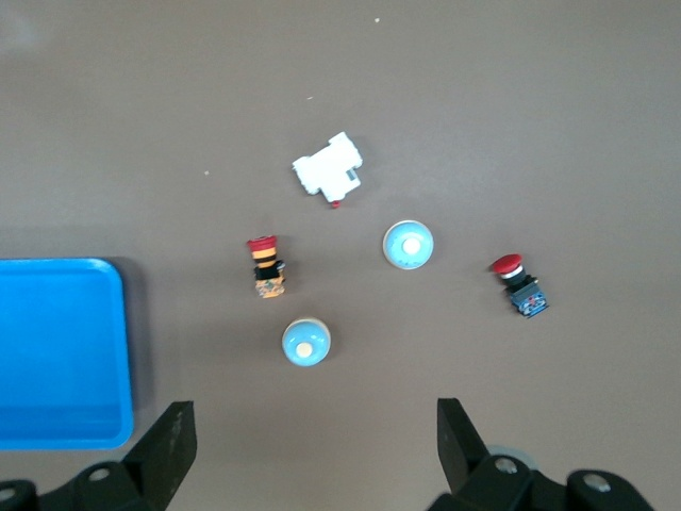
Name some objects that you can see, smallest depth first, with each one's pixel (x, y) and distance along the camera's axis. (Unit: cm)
- white plastic toy: [331, 170], 50.7 cm
- blue round cap: [408, 244], 51.4 cm
- small toy figure: [522, 290], 52.2 cm
- blue round cap: [305, 342], 52.9 cm
- small toy figure: [268, 272], 53.0 cm
- blue plastic tray: [65, 376], 58.1 cm

